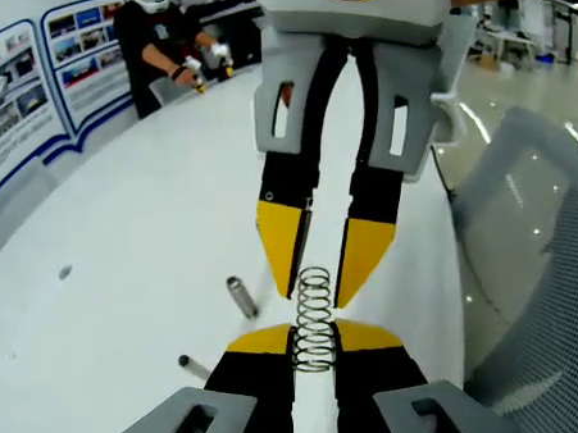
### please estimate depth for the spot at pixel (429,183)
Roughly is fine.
0.36 meters

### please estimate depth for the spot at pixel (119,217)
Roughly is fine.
0.47 meters

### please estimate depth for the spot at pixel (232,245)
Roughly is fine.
0.35 meters

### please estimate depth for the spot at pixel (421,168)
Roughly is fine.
0.10 meters

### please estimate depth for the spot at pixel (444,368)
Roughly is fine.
0.18 meters

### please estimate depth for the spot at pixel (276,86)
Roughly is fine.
0.11 meters

